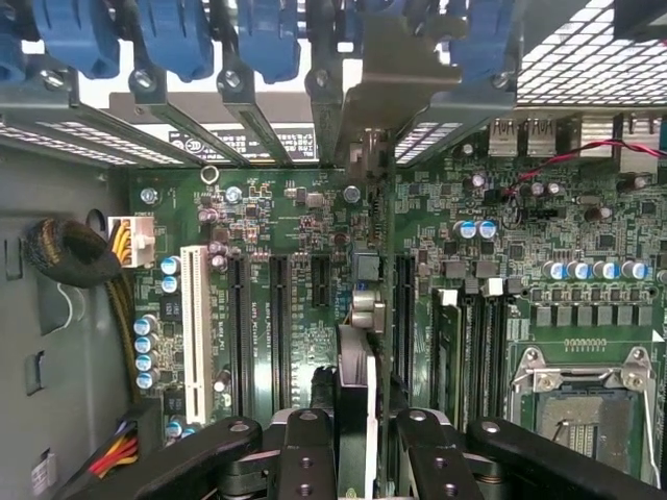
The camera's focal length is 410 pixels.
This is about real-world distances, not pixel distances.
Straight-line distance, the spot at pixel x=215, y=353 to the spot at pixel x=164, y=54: 0.156 m.
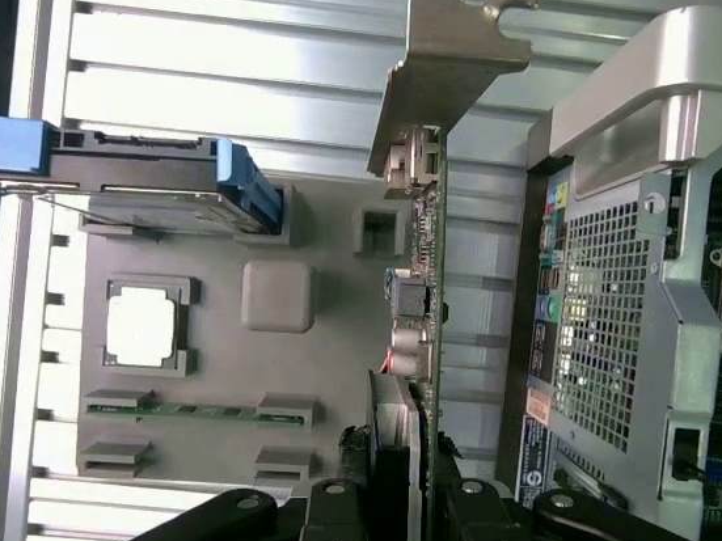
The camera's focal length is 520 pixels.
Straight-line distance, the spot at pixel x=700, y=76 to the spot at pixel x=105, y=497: 0.417 m.
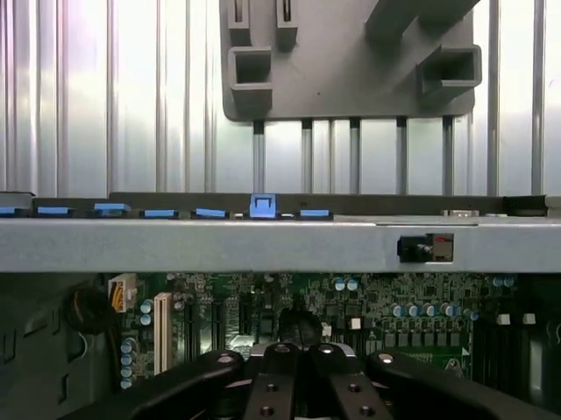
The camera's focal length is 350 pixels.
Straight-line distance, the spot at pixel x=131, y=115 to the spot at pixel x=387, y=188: 0.219 m.
